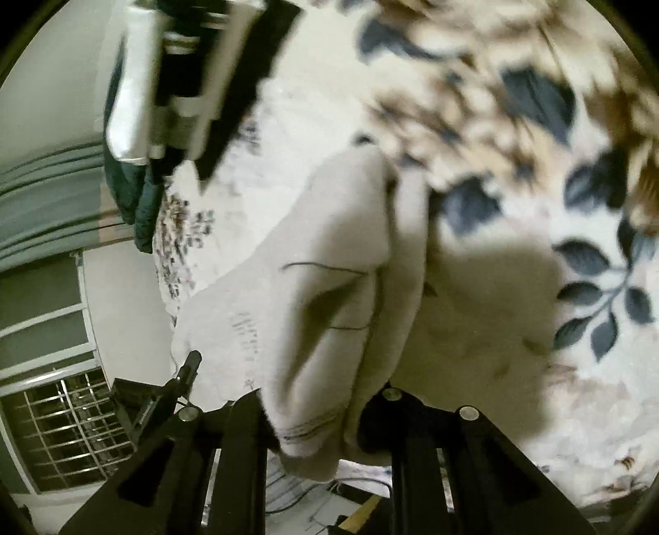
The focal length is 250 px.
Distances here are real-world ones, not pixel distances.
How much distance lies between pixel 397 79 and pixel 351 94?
42 mm

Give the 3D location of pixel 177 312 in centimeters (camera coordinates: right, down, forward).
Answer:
(-57.1, 12.9, 82.5)

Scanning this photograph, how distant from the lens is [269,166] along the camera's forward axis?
0.835 ft

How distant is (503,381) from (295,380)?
0.137 meters

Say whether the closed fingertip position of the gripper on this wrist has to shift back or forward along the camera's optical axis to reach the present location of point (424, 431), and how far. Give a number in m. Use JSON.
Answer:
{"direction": "back", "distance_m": 0.069}

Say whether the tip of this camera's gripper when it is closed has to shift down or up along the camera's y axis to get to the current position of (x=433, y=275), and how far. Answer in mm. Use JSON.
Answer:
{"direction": "up", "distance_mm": 38}

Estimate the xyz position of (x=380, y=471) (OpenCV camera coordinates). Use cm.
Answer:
(7.5, 27.8, 28.1)

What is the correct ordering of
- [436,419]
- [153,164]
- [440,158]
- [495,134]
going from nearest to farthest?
[436,419] → [495,134] → [440,158] → [153,164]

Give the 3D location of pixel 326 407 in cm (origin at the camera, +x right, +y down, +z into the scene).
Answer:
(-0.1, 4.2, 7.4)

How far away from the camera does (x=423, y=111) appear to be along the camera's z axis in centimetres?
12.6

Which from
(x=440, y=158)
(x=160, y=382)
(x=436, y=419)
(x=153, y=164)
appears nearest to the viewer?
(x=436, y=419)

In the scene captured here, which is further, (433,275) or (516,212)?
(433,275)

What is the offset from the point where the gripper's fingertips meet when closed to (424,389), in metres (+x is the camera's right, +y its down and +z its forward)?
(0.073, 0.049, 0.043)

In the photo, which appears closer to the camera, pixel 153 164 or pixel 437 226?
pixel 437 226

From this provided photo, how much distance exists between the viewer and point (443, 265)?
145 mm

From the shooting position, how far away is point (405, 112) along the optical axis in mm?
134

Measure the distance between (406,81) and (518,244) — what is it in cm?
12.6

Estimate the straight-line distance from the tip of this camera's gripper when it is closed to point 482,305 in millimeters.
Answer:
93

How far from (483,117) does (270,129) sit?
220mm

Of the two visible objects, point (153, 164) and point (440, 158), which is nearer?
point (440, 158)

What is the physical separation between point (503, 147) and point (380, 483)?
0.435m

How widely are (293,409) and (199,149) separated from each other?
1.303 feet

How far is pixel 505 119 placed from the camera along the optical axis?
0.092 meters

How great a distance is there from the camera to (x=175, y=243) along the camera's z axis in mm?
633

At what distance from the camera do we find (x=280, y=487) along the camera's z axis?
109.2 centimetres

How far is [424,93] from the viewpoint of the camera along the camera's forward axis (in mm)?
121

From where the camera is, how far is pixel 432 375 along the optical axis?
16.5 cm
